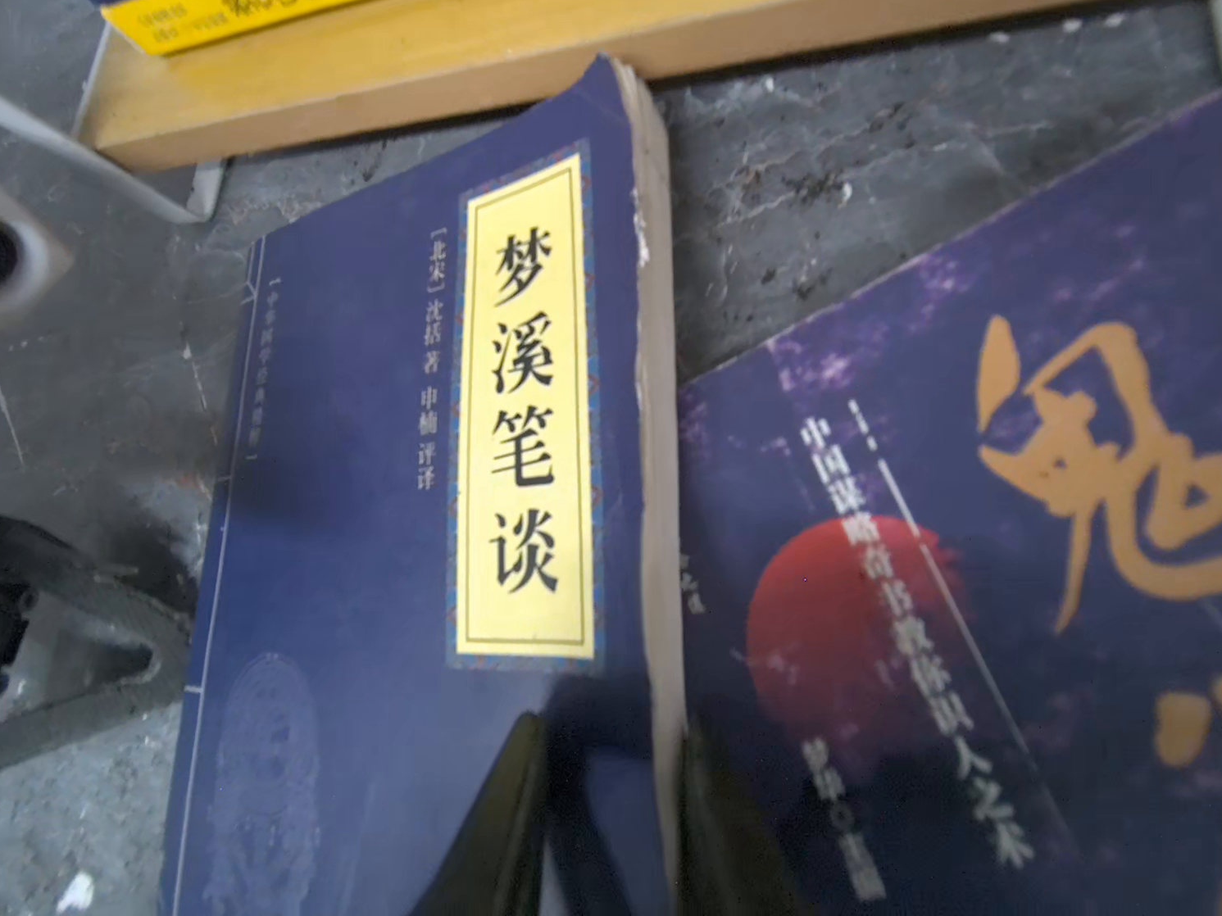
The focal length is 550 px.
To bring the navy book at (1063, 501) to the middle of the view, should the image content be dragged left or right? left
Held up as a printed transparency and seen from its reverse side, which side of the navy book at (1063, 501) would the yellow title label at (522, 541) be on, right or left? right
